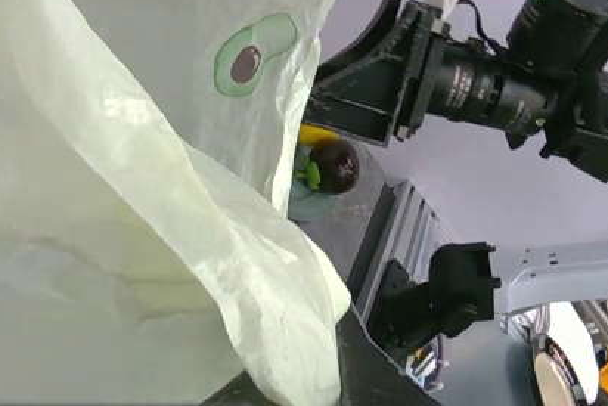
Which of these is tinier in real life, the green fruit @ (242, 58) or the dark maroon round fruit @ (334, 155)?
the green fruit
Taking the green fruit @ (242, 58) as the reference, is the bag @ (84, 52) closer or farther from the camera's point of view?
closer
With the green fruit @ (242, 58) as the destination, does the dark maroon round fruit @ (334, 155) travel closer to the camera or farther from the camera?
closer
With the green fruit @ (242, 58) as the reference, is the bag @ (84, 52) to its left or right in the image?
left
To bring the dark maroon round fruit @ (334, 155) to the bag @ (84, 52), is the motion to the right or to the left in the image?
left
